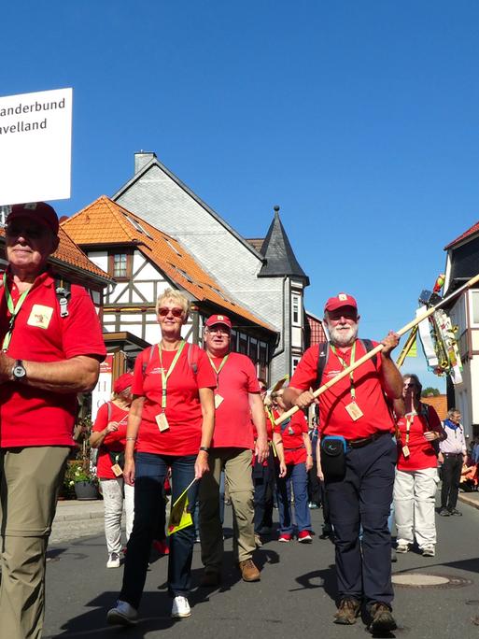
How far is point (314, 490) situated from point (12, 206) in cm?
1441

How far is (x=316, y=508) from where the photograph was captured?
18797 mm

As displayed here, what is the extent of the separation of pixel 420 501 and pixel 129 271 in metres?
30.0

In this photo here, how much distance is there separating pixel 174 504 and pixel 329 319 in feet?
5.32

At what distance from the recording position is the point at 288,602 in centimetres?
679

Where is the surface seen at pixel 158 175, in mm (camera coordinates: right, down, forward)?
(-4459, -7919, 52500)

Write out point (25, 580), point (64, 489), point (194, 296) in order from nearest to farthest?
point (25, 580) < point (64, 489) < point (194, 296)

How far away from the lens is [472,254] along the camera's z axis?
144 ft

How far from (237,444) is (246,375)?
65 cm

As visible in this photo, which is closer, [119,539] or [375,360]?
[375,360]

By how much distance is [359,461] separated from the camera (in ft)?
20.5

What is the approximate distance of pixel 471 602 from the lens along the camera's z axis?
22.0ft

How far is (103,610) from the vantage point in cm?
649

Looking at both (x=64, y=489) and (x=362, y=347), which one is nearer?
(x=362, y=347)

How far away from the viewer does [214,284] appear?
5134 centimetres

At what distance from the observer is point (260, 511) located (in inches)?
490

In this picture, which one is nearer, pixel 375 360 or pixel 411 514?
pixel 375 360

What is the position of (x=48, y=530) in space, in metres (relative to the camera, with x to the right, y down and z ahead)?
(-0.78, 0.86, 3.92)

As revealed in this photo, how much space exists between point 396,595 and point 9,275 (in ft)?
14.0

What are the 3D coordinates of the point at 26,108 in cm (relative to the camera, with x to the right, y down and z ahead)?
(-96, -95, 430)

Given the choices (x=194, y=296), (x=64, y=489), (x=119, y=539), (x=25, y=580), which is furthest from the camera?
(x=194, y=296)

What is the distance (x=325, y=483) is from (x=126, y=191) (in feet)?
155

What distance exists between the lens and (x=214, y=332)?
8180mm
